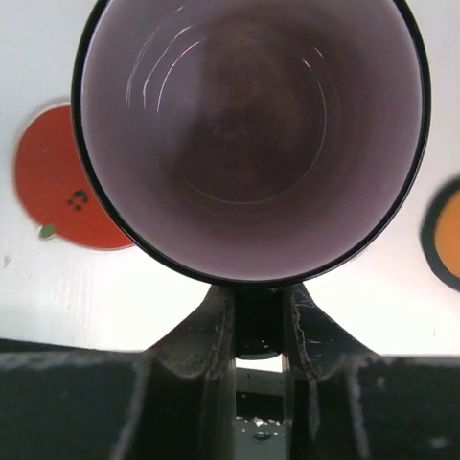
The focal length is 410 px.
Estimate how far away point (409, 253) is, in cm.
24.8
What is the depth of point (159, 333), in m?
0.25
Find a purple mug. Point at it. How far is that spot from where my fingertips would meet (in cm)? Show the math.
Where the fingertips would meet: at (262, 280), depth ≈ 14.9 cm
Purple mug: at (251, 101), depth ≈ 14.6 cm
Forward = object depth − fingertip depth = 14.6 − 14.9 = -0.3 cm
Right of the fingertips ≈ -0.4 cm
Down from the fingertips ≈ -6.4 cm
Distance = √(forward² + right² + down²) = √((-0.3)² + (-0.4)² + (-6.4)²) = 6.4 cm
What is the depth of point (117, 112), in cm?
11.2
